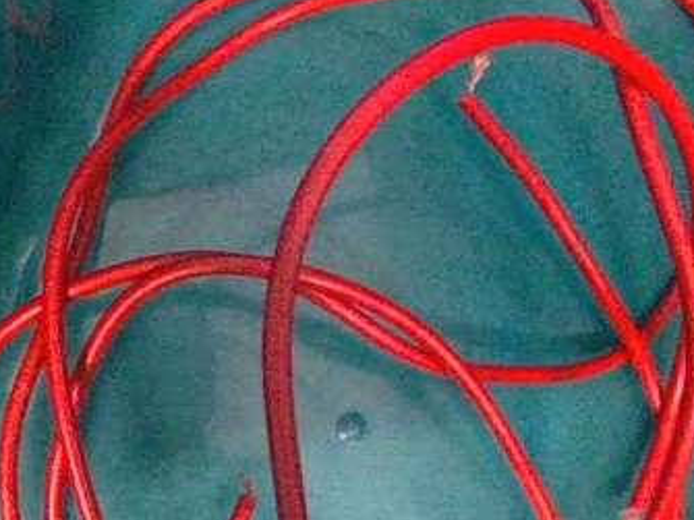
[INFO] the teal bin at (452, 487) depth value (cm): 15.5
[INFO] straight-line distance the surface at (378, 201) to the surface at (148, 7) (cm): 5.6
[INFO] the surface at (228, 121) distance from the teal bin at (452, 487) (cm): 8.1
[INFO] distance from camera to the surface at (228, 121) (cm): 15.3
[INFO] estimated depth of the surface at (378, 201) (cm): 15.9
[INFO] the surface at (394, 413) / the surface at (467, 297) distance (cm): 2.7
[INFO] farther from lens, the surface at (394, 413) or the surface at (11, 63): surface at (394, 413)
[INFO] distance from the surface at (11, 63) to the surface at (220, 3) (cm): 4.7
